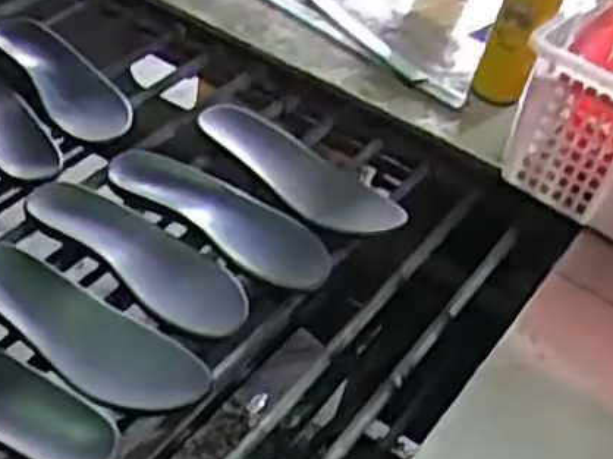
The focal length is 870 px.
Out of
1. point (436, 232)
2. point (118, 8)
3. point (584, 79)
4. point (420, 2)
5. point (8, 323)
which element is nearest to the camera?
point (8, 323)

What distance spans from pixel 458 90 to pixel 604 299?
333mm

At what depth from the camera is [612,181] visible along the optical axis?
918 mm

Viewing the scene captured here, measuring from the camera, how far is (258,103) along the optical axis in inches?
43.97

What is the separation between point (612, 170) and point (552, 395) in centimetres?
24.6

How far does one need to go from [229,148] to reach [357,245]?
17.3cm

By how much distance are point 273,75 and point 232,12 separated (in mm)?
110

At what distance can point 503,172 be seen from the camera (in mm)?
1010

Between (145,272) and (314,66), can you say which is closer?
(145,272)

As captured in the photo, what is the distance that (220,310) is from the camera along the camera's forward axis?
806 mm

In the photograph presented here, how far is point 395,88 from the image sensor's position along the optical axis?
1.073m

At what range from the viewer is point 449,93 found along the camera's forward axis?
3.591ft

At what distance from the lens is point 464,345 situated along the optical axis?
102.5cm

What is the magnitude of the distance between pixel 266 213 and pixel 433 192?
0.720 feet

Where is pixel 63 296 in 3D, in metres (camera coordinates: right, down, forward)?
(-0.223, 0.061, 0.781)

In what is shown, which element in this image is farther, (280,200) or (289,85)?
(289,85)

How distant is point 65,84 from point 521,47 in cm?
52.7

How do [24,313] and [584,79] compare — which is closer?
[24,313]

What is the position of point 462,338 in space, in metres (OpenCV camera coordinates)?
(0.177, 0.126, 1.018)

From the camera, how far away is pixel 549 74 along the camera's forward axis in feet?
2.951

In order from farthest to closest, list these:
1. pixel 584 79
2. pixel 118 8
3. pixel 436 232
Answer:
1. pixel 118 8
2. pixel 436 232
3. pixel 584 79

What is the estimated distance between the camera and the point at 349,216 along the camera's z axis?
93.5 centimetres

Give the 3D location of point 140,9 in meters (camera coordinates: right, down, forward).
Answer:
(-0.215, -0.280, 1.142)
